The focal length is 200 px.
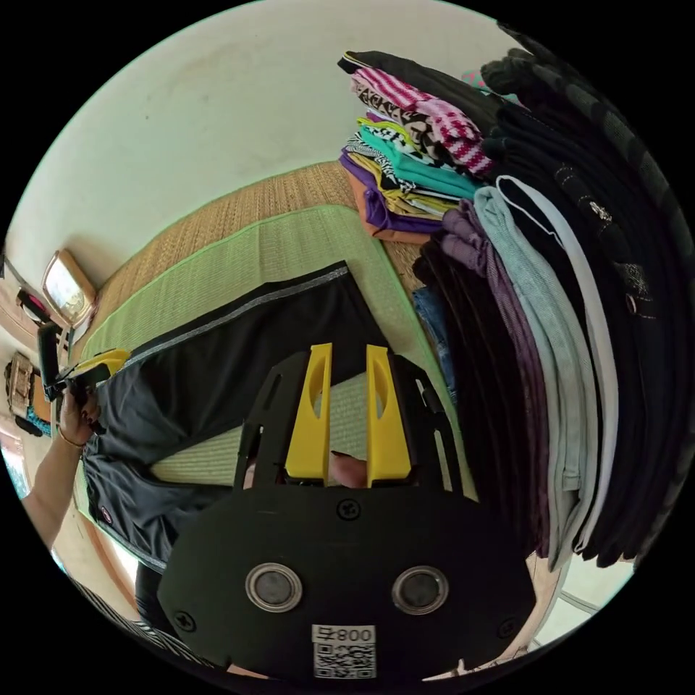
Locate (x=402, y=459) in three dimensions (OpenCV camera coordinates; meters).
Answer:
(0.018, 0.036, 0.063)

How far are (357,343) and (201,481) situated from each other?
0.263 metres

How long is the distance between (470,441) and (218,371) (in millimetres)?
289

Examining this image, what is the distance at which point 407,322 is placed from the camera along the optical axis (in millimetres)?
230

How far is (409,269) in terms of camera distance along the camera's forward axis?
0.260 m

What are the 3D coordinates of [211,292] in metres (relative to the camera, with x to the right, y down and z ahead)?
(-0.225, -0.099, 0.274)

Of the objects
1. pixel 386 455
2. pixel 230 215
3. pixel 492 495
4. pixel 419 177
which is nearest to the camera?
pixel 386 455

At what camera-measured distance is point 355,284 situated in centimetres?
24.9

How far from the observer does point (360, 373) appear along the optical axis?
0.215 m

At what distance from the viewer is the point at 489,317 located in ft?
0.439

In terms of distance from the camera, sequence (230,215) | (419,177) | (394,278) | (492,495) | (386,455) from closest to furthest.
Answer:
(386,455), (492,495), (419,177), (394,278), (230,215)

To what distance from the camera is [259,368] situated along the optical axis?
222 mm

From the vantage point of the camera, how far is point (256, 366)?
0.223m

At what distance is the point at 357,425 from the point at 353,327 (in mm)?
107

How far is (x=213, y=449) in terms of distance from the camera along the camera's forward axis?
0.197 metres

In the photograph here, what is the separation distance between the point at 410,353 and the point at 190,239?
1.709ft

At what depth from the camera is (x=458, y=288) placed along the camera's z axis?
0.483ft

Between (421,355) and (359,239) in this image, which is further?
(359,239)

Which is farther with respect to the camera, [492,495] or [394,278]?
[394,278]

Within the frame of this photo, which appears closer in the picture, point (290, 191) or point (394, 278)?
point (394, 278)

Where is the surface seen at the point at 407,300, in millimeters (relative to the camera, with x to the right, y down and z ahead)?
(71, -66, 240)

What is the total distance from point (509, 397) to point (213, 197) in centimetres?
71.3

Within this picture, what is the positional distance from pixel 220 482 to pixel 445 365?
0.287 meters
